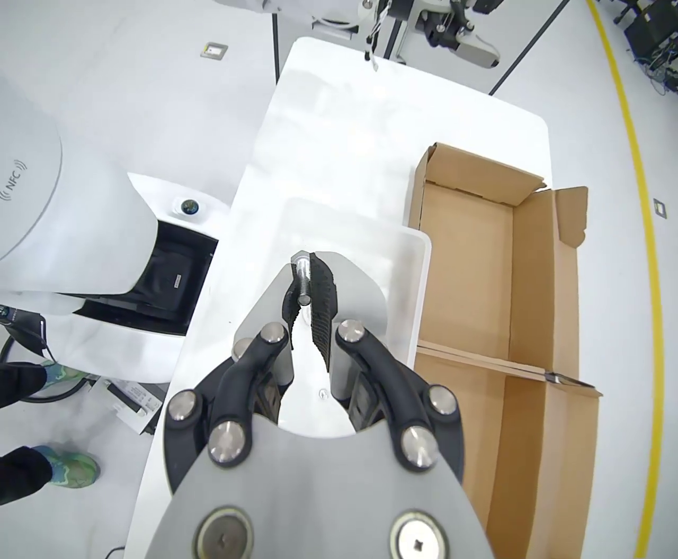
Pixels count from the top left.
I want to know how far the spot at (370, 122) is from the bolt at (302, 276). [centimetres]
46.6 cm
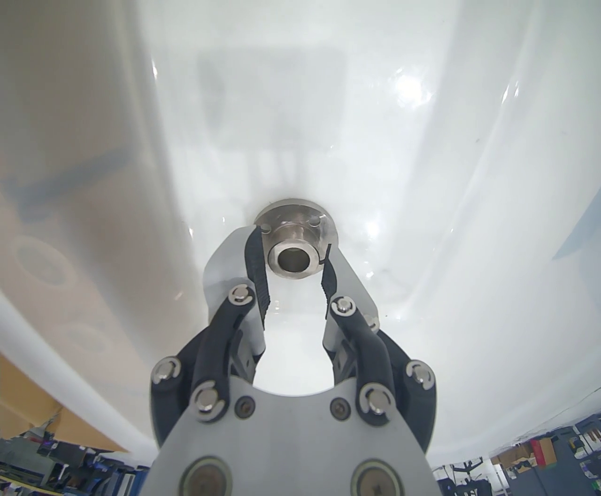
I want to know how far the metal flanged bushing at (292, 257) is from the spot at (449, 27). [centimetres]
12.8 cm
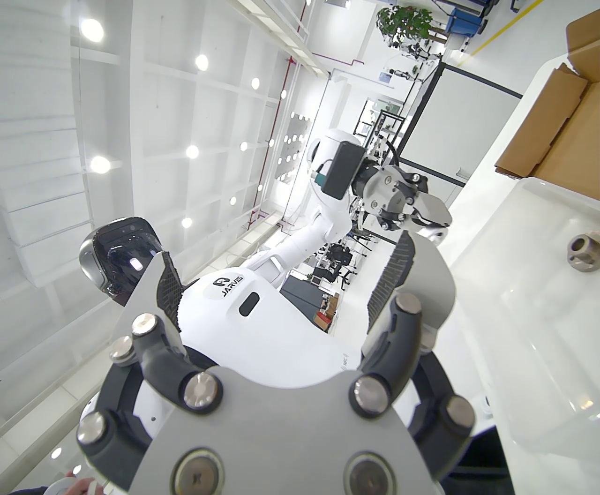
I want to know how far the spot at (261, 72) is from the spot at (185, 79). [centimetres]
225.5 cm
